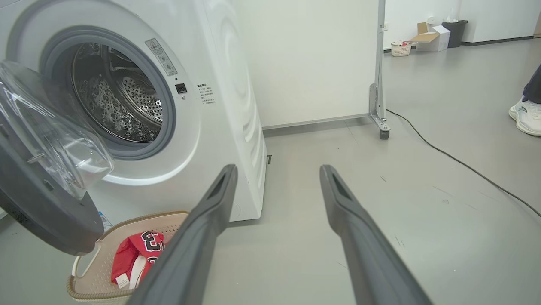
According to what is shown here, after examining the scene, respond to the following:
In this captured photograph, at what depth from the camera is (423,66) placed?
211.4 cm

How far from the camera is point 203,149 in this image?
567 mm

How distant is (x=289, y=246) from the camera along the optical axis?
24.40 inches

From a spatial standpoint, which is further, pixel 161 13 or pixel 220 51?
pixel 220 51

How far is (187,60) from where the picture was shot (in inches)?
18.26

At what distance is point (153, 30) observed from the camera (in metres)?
0.441

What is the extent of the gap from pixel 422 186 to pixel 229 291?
72.1 centimetres

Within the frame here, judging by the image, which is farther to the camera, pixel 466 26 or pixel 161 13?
pixel 466 26

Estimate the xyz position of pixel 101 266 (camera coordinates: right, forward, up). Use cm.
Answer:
(-46.8, 53.5, -31.3)

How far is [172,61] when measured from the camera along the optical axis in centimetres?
47.9

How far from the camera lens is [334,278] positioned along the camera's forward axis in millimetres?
507

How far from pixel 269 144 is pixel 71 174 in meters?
0.992

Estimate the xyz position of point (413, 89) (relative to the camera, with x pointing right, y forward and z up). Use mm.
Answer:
(1082, 1607, 478)

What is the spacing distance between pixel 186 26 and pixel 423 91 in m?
1.675

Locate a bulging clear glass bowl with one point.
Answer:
[51, 139]

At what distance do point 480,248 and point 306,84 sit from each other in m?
0.920

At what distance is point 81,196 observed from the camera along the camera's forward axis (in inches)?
13.39

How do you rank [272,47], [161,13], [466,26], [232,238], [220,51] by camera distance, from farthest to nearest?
1. [466,26]
2. [272,47]
3. [232,238]
4. [220,51]
5. [161,13]

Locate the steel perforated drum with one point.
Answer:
(125, 104)
